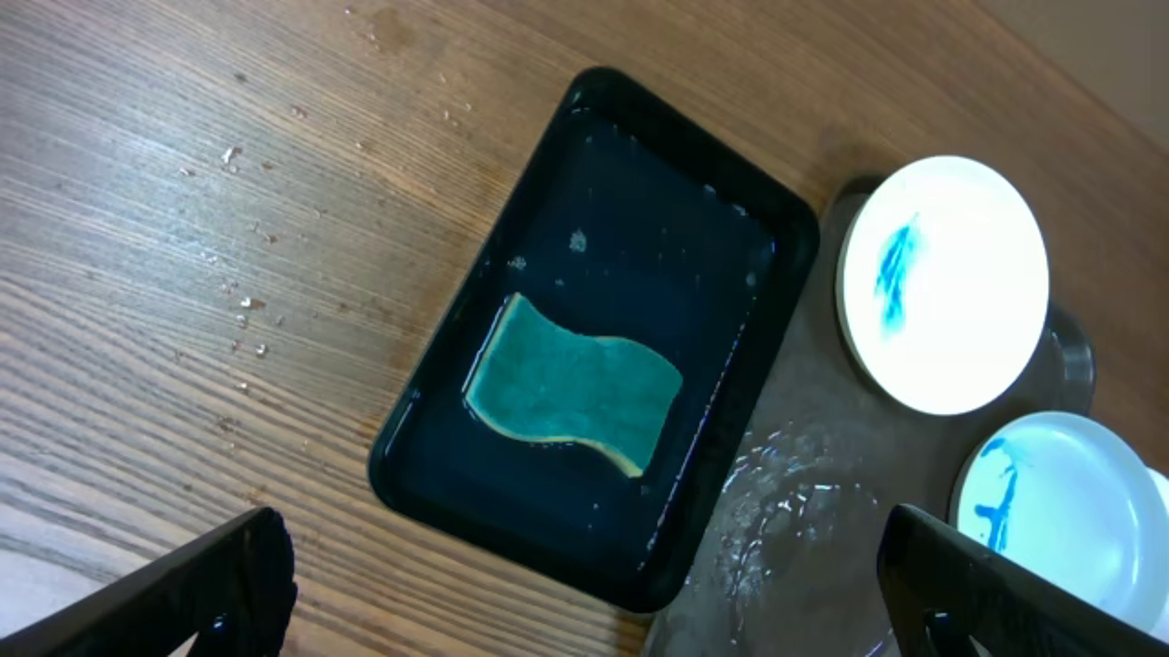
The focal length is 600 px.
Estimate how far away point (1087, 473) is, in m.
0.474
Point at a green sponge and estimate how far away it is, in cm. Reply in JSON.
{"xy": [576, 382], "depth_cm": 32.6}
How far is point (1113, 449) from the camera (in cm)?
47.6
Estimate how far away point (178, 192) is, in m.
0.301
